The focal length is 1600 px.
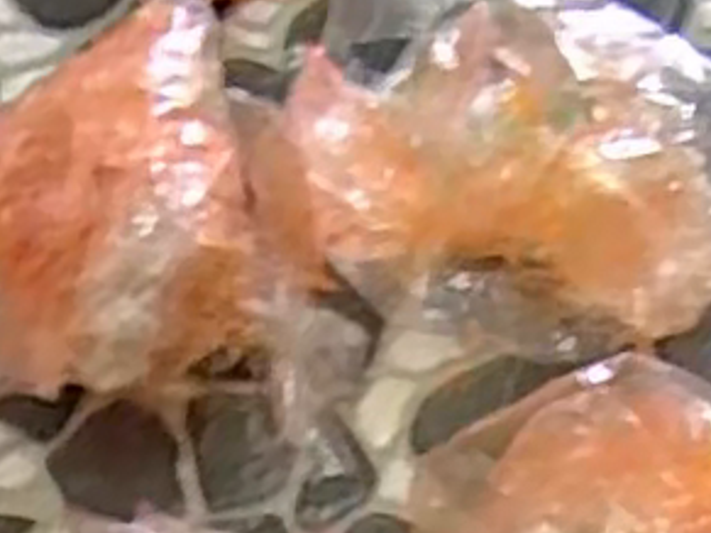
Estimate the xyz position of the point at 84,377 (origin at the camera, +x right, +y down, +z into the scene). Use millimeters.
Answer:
(-96, 40, 579)

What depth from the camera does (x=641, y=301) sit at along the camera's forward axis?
57.8cm

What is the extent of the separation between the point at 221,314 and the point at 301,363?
0.039 m

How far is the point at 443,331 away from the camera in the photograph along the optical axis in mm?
631

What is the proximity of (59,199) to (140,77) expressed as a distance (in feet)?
0.177

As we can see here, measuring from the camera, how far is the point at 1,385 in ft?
1.956

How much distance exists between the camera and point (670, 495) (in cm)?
48.6

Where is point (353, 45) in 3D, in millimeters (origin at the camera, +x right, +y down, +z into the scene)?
(-1, -93, 679)

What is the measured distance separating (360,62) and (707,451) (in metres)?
0.251

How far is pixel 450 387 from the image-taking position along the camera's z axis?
0.626 meters

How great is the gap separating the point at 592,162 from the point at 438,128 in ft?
0.241

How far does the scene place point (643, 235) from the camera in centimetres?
58.0

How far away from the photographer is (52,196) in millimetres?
584

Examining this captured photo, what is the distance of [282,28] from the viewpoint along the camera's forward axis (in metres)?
0.724

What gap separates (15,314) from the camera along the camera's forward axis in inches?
23.16

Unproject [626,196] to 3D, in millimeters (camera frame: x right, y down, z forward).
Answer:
(100, -26, 584)
